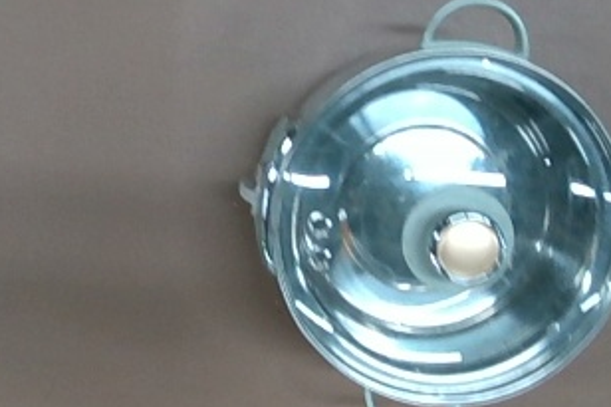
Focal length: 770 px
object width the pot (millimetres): 242
